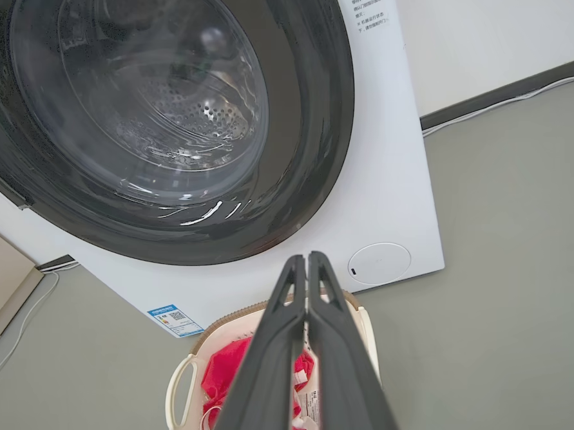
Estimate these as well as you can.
**Relative to the spot at pixel (198,5), how far back does the spot at pixel (62,277) sit?**
~37 in

**Relative to the spot at pixel (556,403), how far back does the spot at pixel (124,289) sit?**
~10 in

**Relative to the spot at pixel (340,168), how far back does the spot at pixel (152,174) sit?**
~3 in

